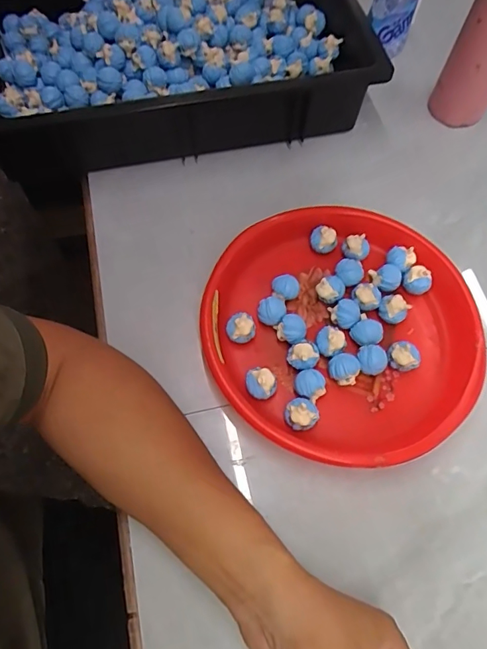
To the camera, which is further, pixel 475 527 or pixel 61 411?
pixel 475 527

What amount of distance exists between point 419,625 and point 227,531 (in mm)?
169

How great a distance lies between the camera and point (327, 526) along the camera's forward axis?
0.389m

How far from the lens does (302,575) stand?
0.320 metres

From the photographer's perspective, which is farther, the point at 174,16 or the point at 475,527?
the point at 174,16

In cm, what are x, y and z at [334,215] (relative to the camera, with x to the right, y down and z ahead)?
(9.4, -11.3, 47.8)

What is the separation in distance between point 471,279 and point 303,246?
0.174m

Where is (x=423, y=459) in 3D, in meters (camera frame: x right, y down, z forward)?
(0.157, 0.118, 0.412)

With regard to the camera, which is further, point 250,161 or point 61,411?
point 250,161

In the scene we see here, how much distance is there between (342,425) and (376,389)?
0.047 meters

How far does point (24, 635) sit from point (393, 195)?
539 mm

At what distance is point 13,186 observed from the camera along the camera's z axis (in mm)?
1352

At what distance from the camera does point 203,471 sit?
13.87 inches

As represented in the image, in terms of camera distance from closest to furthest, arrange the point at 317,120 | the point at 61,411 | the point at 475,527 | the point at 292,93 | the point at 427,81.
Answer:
the point at 61,411 < the point at 475,527 < the point at 292,93 < the point at 317,120 < the point at 427,81

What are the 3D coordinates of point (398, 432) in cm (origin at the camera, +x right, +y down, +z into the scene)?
(13.6, 9.5, 41.5)

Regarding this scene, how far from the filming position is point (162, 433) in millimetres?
355

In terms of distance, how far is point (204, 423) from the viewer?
426mm

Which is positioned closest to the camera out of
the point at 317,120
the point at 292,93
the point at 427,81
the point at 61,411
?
the point at 61,411

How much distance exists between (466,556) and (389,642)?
111 millimetres

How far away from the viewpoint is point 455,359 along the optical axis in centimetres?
43.1

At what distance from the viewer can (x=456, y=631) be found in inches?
14.25

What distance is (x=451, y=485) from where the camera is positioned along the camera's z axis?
0.403 metres

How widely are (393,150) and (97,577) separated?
586mm
